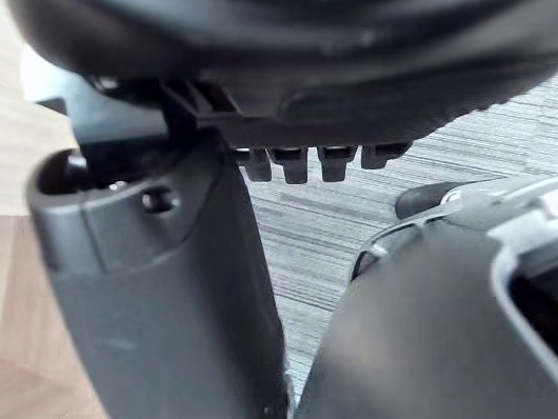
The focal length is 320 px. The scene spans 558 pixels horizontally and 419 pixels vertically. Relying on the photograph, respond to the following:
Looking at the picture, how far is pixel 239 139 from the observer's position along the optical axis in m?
0.07

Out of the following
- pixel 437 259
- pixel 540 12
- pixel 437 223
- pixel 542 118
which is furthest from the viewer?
pixel 542 118

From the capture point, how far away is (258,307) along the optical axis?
0.228ft

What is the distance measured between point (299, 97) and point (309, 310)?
60.7cm

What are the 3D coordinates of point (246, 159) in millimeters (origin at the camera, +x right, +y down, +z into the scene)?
(-10, -17, 106)

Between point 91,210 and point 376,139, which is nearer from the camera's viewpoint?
point 91,210

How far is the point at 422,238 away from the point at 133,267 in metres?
0.09

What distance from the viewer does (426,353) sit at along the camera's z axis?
59 mm

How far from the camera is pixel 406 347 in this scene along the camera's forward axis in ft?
0.20

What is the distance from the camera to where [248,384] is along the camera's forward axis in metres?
0.06

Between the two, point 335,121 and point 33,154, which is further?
point 33,154

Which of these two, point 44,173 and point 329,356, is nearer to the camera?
point 44,173

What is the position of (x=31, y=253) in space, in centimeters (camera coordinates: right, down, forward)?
(-49.7, 8.8, 66.9)

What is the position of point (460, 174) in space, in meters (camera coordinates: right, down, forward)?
(0.321, -0.062, 0.541)

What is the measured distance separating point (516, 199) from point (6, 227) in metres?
0.86

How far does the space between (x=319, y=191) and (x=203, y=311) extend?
22.07 inches

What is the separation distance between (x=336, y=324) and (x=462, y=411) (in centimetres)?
4.6

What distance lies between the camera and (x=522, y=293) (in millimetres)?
61

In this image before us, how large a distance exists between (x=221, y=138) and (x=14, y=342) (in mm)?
882

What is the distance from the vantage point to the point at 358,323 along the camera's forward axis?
79 mm

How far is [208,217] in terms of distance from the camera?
5.5cm

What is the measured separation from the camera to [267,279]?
0.260ft

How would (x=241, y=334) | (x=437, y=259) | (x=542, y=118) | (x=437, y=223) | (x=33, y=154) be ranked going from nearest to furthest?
(x=241, y=334)
(x=437, y=259)
(x=437, y=223)
(x=33, y=154)
(x=542, y=118)
